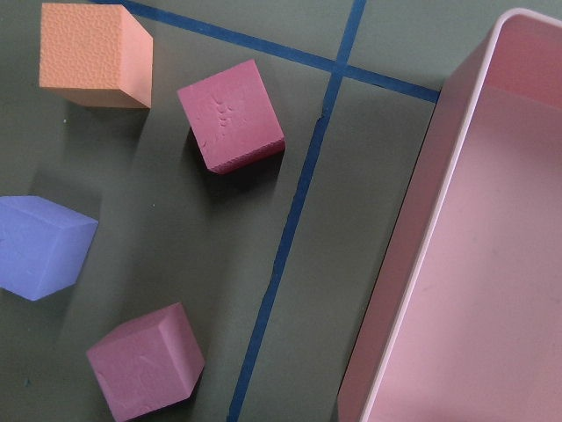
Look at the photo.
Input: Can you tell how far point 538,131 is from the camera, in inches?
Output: 13.4 inches
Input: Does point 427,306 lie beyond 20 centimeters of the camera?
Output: yes
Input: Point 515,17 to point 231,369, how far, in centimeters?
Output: 33.6 centimeters
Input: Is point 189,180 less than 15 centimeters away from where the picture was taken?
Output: no
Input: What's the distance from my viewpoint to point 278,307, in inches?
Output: 13.9 inches
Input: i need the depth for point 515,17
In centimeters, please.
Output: 24.2 centimeters
